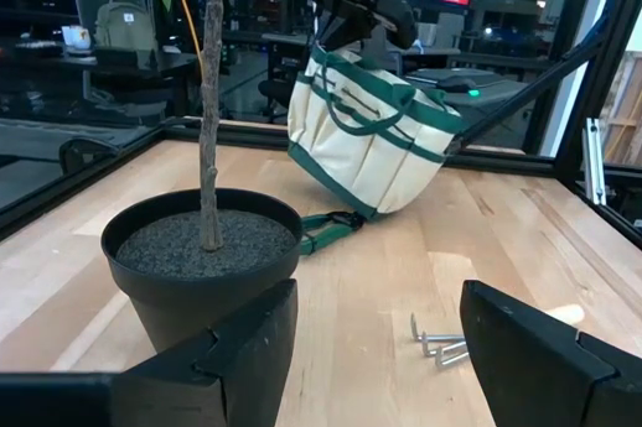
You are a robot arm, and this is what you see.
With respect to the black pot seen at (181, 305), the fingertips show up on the right side of the frame.
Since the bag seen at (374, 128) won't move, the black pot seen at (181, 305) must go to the right in the image to meet it.
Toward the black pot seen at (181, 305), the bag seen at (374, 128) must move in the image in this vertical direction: down.
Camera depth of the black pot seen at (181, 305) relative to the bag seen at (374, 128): closer.
